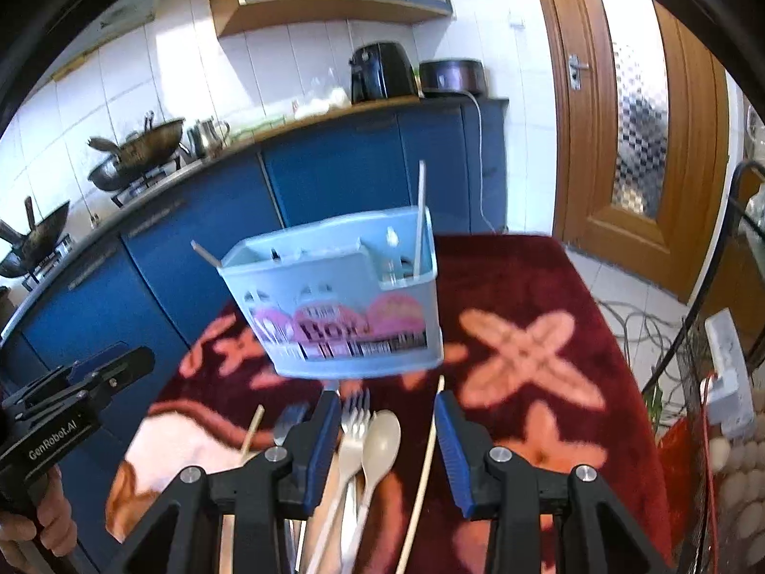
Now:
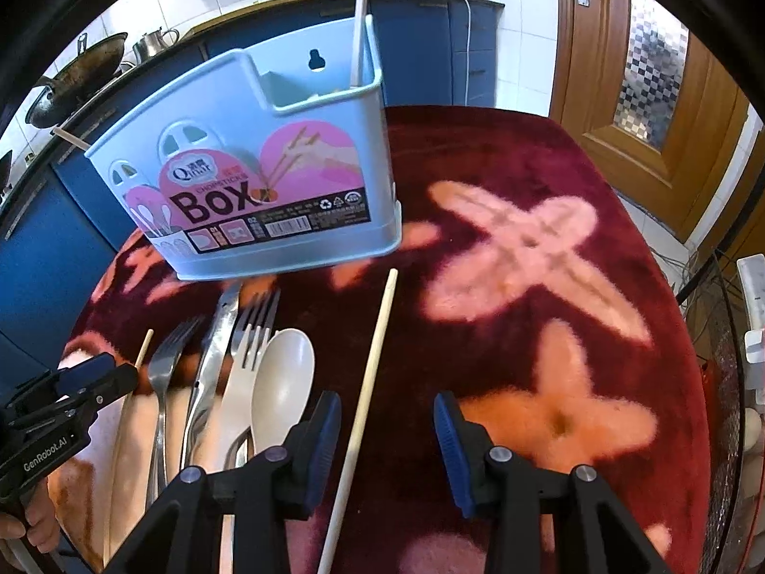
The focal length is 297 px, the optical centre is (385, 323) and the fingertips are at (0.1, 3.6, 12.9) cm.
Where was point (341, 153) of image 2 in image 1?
[413, 311]
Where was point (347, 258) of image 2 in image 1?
[411, 369]
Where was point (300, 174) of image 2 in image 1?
[389, 321]
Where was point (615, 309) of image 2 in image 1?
[579, 389]
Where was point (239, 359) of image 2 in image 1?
[348, 431]
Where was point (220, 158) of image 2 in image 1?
[343, 308]
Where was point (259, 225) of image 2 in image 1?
[357, 346]
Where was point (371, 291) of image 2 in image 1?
[428, 390]
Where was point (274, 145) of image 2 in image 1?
[377, 304]
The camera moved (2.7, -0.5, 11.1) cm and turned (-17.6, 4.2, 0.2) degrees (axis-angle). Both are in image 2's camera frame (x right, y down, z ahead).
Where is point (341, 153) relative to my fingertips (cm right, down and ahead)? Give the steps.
Same point in image 1: (413, 311)
Lens distortion: too large to triangulate
Estimated depth ≈ 12.2 cm
Right of the camera ≈ -2.1 cm
Down from the camera ≈ -8.0 cm
From the fingertips = (right, down, depth) − fingertips = (-2.1, -8.0, 12.2) − (0.1, 3.6, 12.9) = (-2.2, -11.6, -0.7) cm
If I closed now, would that point be between the fingertips? no
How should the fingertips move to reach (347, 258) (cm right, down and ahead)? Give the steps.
Same point in image 1: (411, 369)
Lens distortion: small
Corrected for the turn = (411, 369) rotated by (17.6, -4.2, -0.2) degrees = (389, 277)
Disparity in x = 389 − 347 = 42 px
Pixels from centre = 389 − 385 = 4 px
Depth = (focal length × move right − pixels from centre × move ahead) ÷ disparity = (297 × 2.7 − 4 × 11.1) ÷ 42 = (801.9 − 44.4) ÷ 42 = 757.5 ÷ 42 = 18.0 cm
Right of the camera = (x − centre x) × depth ÷ focal length = (347 − 385) × 18.0 ÷ 297 = -2.3 cm
Down from the camera = (y − centre y) × depth ÷ focal length = (258 − 323) × 18.0 ÷ 297 = -3.9 cm
From the fingertips = (right, down, depth) − fingertips = (-2.3, -3.9, 18.0) − (0.1, 3.6, 12.9) = (-2.4, -7.5, 5.1) cm
If I closed now, would that point be between the fingertips? no
